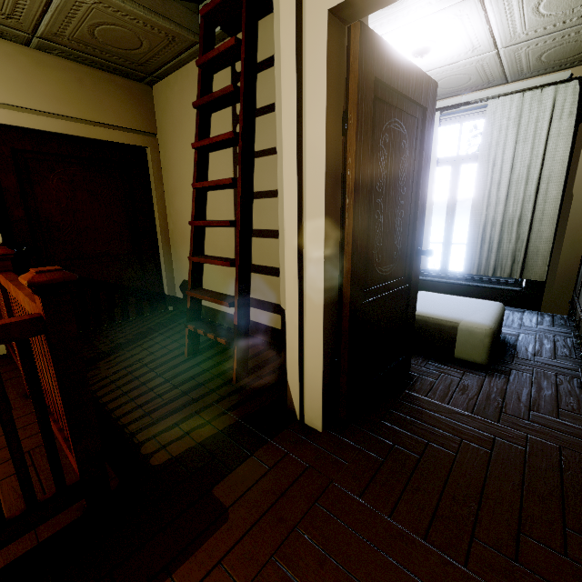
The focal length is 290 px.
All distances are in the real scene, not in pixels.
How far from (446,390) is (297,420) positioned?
3.76 ft

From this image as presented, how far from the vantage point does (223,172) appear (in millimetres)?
2977

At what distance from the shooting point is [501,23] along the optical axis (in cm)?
243

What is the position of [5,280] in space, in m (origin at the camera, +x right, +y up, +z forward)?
(-1.66, 0.06, 1.69)

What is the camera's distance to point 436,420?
6.05 feet

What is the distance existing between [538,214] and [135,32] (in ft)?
15.3

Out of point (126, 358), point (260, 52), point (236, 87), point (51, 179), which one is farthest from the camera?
point (51, 179)

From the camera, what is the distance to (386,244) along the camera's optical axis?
1862mm

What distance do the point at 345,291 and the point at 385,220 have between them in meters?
0.55

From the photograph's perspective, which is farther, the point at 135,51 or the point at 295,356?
the point at 135,51

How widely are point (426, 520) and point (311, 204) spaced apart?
4.98ft

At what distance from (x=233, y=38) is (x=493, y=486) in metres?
3.04

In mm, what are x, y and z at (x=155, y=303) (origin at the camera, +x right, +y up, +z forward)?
(-1878, -170, 4020)

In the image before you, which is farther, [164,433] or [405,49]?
[405,49]

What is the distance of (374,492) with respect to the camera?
137 centimetres

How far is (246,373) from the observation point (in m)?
2.36

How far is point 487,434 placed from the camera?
1723 mm

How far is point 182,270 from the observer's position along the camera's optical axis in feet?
12.8

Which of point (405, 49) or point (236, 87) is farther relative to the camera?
point (405, 49)

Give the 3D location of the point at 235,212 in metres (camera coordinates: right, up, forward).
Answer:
(-0.57, 0.81, 2.98)

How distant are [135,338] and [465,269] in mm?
4387

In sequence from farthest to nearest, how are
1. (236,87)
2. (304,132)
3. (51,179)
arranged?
(51,179)
(236,87)
(304,132)

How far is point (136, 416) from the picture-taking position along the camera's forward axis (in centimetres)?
192
